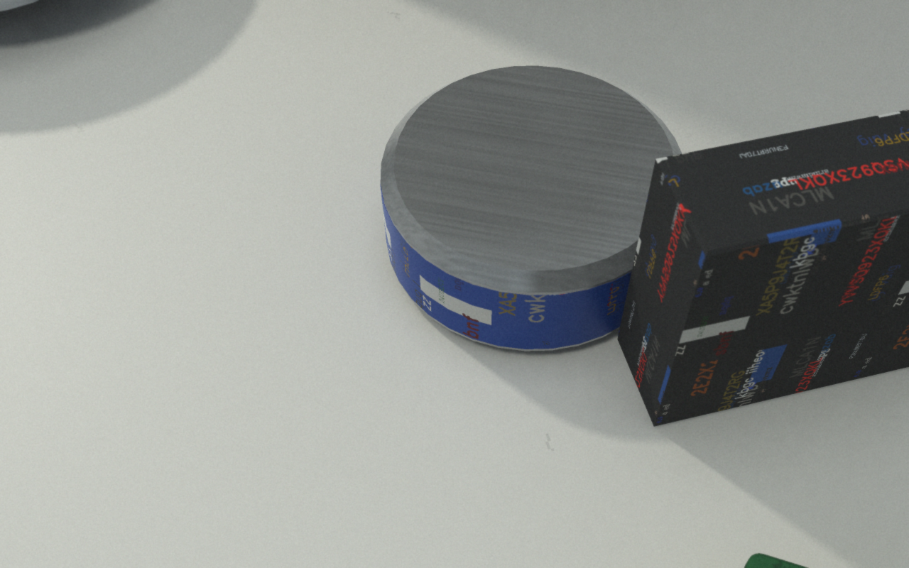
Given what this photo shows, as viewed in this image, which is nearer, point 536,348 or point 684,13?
point 536,348

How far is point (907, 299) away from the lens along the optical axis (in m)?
0.241

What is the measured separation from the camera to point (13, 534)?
0.248 meters

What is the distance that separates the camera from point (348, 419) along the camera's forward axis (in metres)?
0.266

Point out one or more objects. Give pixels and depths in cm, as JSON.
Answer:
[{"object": "can", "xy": [521, 204], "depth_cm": 26.4}]

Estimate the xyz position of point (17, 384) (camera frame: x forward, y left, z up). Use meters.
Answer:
(0.274, 0.120, -0.028)

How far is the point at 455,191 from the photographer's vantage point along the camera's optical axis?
0.267 meters

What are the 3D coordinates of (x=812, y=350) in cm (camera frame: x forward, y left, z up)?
(25.0, -9.0, -1.7)

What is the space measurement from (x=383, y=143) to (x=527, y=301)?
0.322ft

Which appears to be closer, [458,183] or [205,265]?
[458,183]

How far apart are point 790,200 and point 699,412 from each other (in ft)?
0.238

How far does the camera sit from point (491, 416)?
26.6cm

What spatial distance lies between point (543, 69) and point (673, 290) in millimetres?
97

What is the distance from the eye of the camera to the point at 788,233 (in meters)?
0.206

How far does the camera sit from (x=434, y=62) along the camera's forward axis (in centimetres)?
35.0

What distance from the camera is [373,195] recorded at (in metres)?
0.313

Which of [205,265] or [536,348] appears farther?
[205,265]

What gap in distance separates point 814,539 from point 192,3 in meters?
0.281
